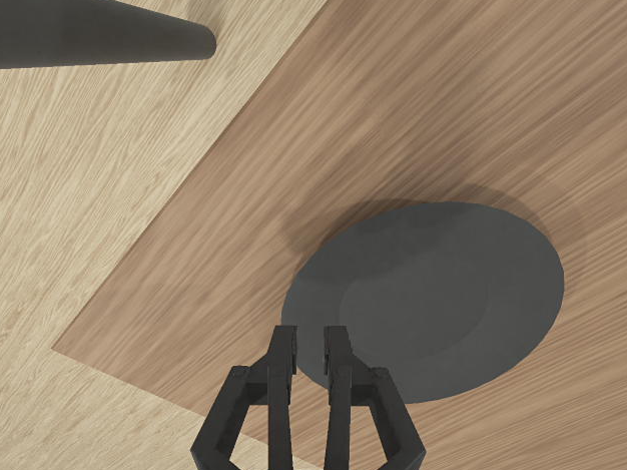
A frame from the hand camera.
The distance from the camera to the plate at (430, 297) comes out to 8.2 in.
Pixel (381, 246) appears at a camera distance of 7.0 in.
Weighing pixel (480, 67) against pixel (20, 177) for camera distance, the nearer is pixel (480, 67).
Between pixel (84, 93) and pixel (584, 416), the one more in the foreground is pixel (584, 416).
